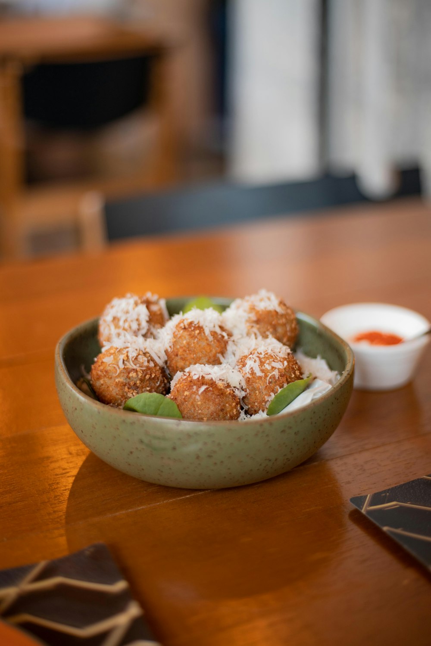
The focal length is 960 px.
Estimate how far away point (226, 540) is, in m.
0.491
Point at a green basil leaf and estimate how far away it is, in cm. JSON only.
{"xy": [153, 405], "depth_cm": 50.5}
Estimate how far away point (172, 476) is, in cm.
50.4
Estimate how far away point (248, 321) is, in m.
0.583
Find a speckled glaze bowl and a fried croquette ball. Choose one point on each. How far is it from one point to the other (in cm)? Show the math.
Speckled glaze bowl: at (202, 440), depth ≈ 48.4 cm
Fried croquette ball: at (126, 375), depth ≈ 52.7 cm
Gap in the image plane ≈ 5.2 cm
Depth gap = 52.7 − 48.4 = 4.3 cm
Straight-line distance = √(gap in the image plane² + depth gap²) = √(5.2² + 4.3²) = 6.7 cm
